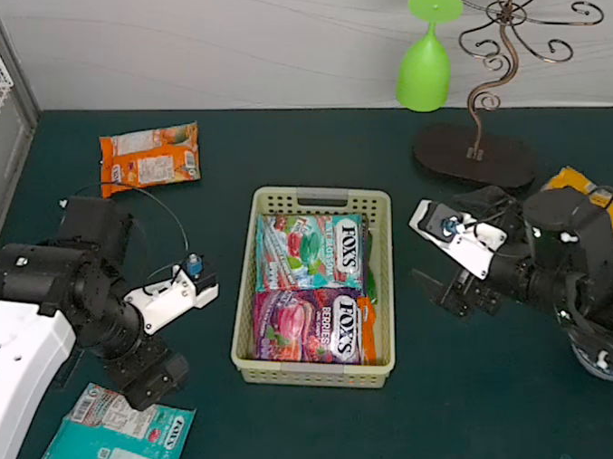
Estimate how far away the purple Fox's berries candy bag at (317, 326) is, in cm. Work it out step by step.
Physical span ≈ 10.8 cm
Edge pixels: (317, 287), (317, 364)
Span in the image = 364 - 287 = 77 px
Focal length ≈ 660 px
Depth = focal length × physical span / span in the image = 660 × 10.8 / 77 = 92.6 cm
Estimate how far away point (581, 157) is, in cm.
119.3
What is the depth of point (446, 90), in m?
1.03
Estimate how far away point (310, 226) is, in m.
1.00
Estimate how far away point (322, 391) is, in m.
0.89
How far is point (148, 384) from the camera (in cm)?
66.6
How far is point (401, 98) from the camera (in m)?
1.02
